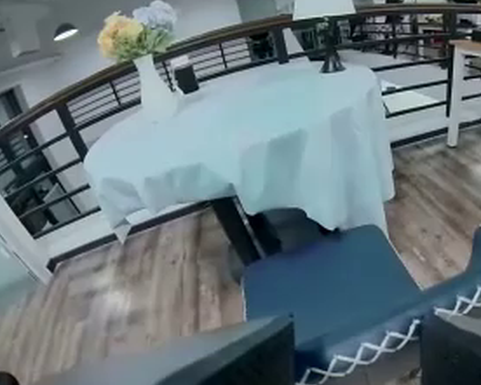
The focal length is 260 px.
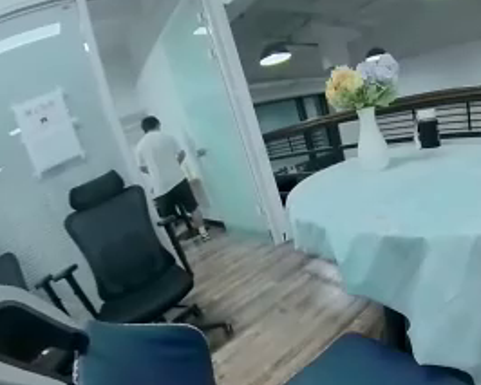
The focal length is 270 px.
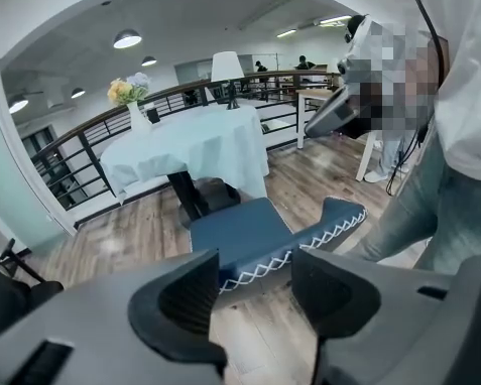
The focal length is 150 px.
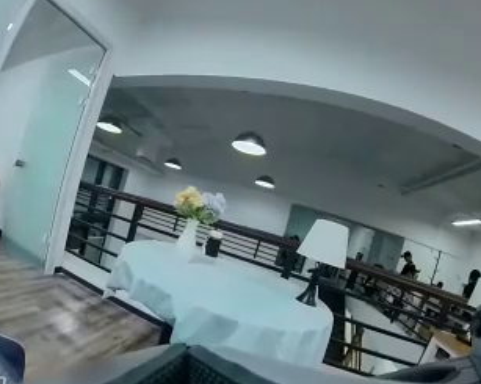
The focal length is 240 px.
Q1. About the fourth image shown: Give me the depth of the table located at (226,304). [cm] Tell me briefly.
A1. 64.4 centimeters.

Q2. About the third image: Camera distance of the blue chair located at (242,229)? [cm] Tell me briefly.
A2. Somewhere near 61.6 centimeters.

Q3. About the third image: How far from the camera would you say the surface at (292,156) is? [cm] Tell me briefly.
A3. About 175.5 centimeters from the camera.

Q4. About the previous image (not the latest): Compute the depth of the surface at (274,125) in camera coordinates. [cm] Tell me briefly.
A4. 225.3 centimeters or so.

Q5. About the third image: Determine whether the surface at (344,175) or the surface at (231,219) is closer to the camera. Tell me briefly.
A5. The surface at (231,219), I think.

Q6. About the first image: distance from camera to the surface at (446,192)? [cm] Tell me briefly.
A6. Estimated at 111.8 centimeters.

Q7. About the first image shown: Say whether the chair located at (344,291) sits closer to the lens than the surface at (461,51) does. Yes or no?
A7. yes

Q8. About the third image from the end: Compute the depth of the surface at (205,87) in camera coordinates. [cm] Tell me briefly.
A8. 254.8 centimeters or so.

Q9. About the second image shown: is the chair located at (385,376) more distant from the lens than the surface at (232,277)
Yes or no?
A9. no

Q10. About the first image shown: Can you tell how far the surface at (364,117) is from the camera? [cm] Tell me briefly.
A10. 57.4 centimeters or so.

